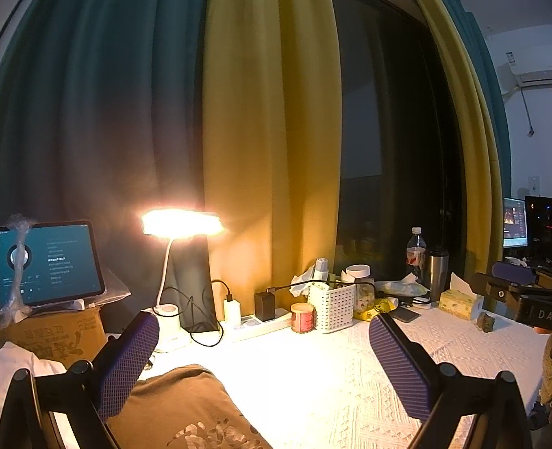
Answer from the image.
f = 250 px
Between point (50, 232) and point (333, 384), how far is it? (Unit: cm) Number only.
60.3

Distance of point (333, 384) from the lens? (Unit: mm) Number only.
360

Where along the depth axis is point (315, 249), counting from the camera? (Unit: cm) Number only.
60.7

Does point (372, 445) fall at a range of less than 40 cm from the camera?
Yes.

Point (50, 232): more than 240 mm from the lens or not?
Yes.

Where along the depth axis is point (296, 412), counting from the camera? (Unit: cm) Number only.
29.8

